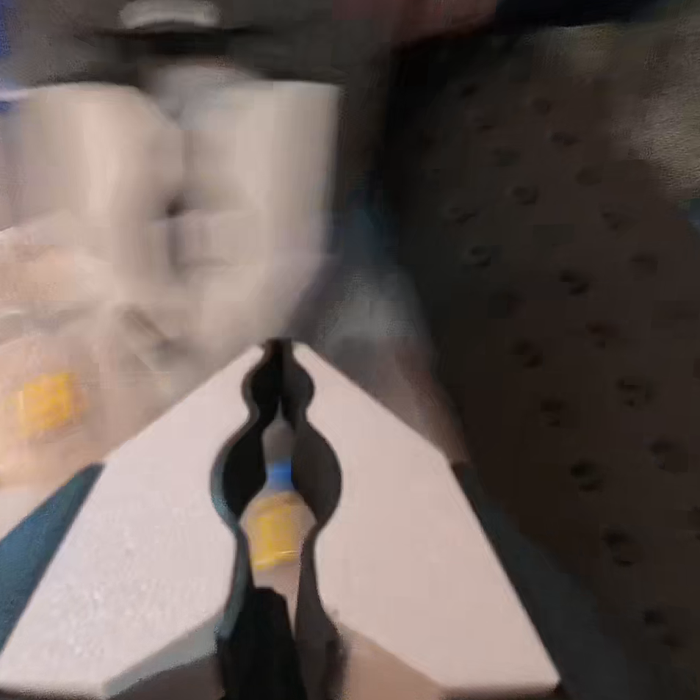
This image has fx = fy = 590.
Which sits further from the lens, pixel (387, 448) or pixel (596, 529)?
a) pixel (387, 448)
b) pixel (596, 529)
Answer: b
is pixel (115, 521) closer than 3.8 centimetres to the camera
a) Yes
b) No
Answer: b
Give the depth of pixel (408, 59) relative to the camera.
a) 28.7 centimetres
b) 15.8 centimetres
Answer: a
I'd like the distance from the camera to pixel (398, 695).
a) 11.3 centimetres
b) 6.3 centimetres
Answer: b
